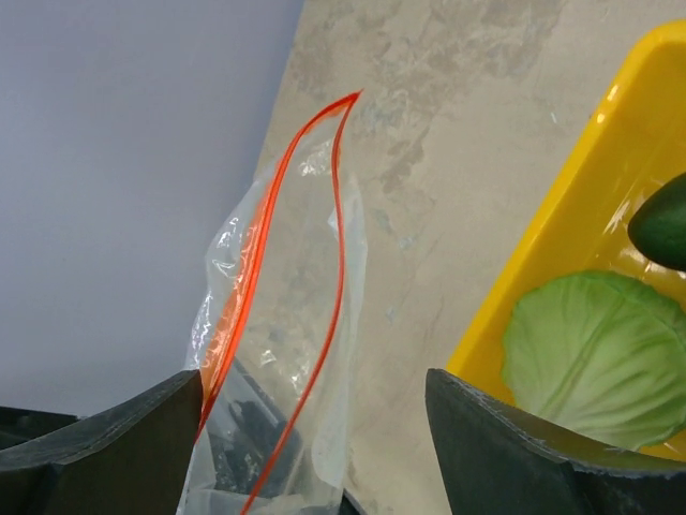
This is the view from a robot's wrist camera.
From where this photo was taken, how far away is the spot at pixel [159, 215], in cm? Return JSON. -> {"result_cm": 64.7}
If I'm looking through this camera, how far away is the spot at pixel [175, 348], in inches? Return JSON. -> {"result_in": 28.9}
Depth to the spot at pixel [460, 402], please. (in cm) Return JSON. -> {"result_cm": 11.2}
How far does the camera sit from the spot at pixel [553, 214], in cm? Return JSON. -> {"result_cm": 27.8}
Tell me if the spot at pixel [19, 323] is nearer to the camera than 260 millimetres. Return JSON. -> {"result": false}
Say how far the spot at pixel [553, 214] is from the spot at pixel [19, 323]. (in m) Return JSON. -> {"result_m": 0.643}
